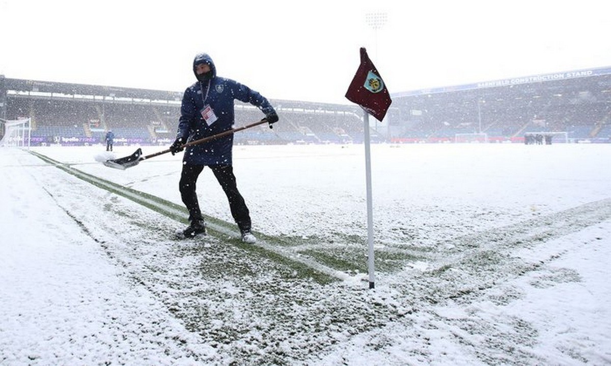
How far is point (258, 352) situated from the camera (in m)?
1.42

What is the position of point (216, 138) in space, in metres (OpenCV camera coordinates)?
(-0.81, -0.41, 3.07)

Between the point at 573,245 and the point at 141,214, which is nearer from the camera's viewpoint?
the point at 573,245

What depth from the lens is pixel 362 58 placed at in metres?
2.16

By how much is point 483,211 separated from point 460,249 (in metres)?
1.78

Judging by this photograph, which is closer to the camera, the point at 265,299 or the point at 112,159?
the point at 265,299

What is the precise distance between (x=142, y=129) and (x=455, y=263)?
47.9 metres

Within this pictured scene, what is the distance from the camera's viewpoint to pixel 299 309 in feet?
5.86

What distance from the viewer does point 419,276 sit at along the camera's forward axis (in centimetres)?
225

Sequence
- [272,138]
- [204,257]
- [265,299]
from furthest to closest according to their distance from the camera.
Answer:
1. [272,138]
2. [204,257]
3. [265,299]

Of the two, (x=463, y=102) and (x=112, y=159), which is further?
(x=463, y=102)

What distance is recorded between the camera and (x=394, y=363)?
134cm

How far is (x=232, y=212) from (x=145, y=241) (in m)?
0.80

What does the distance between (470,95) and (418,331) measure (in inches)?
2441

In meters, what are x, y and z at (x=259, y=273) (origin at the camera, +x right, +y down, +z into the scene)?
(-0.31, 0.62, 2.30)

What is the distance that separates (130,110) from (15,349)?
5120 cm

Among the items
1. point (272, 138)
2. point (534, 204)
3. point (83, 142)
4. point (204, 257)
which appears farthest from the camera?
point (272, 138)

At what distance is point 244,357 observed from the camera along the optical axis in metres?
1.39

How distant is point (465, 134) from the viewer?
52.3 meters

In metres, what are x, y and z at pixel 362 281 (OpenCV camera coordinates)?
(0.37, 0.63, 2.16)

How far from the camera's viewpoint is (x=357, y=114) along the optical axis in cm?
6525

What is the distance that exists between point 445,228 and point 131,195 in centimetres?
472

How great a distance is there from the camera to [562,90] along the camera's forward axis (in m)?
48.3
